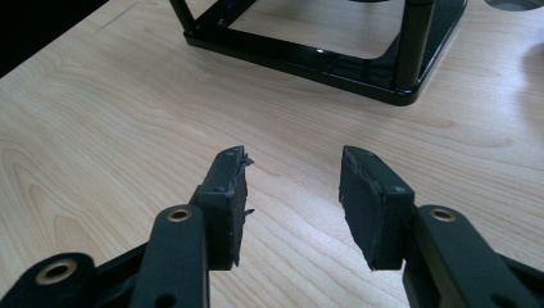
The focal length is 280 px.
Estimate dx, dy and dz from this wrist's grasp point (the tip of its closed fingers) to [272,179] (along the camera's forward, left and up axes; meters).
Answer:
(0.093, 0.008, -0.012)

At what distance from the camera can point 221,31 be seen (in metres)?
0.312

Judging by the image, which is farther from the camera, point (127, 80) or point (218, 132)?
point (127, 80)

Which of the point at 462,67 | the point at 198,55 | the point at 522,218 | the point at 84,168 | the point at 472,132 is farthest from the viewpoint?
the point at 198,55

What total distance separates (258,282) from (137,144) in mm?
173

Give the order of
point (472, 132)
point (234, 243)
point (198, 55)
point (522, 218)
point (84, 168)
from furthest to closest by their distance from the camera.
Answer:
point (198, 55) → point (84, 168) → point (472, 132) → point (522, 218) → point (234, 243)

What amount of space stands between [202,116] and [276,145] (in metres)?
0.084

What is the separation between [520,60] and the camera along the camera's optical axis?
21.0 centimetres

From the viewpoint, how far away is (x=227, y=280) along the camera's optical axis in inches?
6.81

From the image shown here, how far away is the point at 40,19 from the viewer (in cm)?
50.4

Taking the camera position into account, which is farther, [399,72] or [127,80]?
[127,80]

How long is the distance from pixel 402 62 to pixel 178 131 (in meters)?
0.192

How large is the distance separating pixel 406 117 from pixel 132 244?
22.2 cm

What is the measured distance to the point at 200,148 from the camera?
23.9 centimetres

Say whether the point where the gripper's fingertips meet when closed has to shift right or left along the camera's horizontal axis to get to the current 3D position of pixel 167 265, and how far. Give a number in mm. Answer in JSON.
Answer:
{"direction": "left", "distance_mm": 29}

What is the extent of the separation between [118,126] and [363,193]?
0.275m

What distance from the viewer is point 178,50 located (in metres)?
0.334

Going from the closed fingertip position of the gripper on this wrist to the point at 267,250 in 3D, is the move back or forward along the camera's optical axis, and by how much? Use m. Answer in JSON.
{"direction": "forward", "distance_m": 0.065}

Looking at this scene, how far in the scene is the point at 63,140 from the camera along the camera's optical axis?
29.3cm

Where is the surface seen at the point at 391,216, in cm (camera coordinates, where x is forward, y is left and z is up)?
(7.1, -3.1, -1.6)

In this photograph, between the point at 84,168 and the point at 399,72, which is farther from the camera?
the point at 84,168

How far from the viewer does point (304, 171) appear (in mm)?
203

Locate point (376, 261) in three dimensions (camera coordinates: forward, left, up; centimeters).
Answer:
(7.6, -2.9, -2.9)

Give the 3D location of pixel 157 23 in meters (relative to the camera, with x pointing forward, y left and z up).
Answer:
(0.387, 0.159, 0.181)

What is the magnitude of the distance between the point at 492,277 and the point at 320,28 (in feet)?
0.938

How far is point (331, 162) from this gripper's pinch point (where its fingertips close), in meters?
0.095

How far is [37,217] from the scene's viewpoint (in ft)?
0.793
